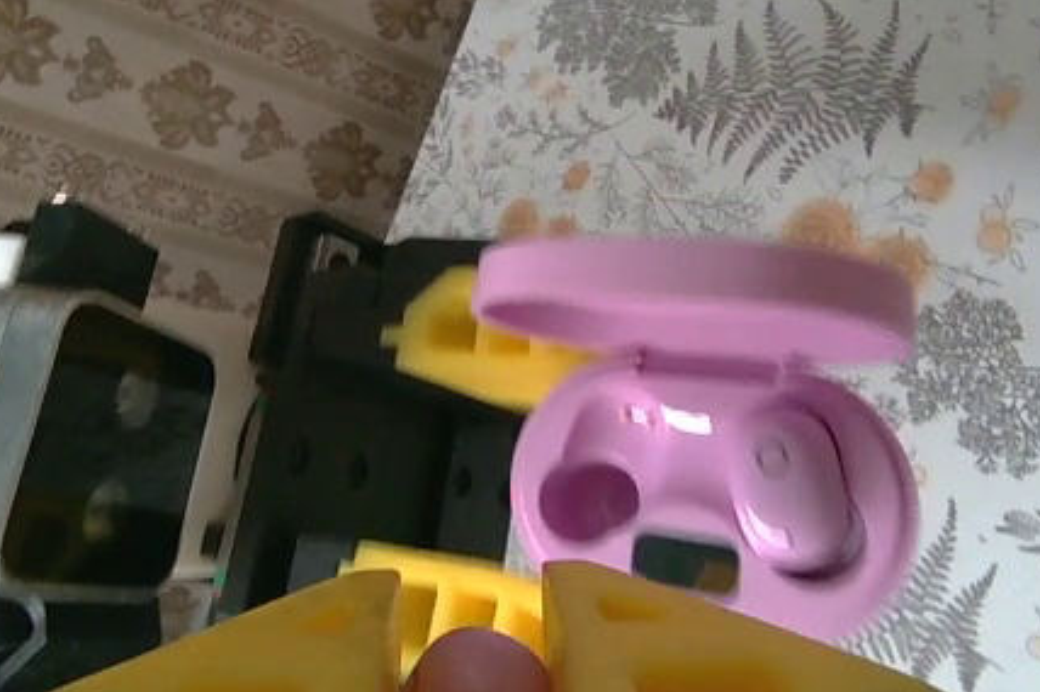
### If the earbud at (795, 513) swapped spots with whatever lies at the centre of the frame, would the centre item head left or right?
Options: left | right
right

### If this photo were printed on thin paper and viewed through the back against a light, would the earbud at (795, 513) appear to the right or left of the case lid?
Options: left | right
left

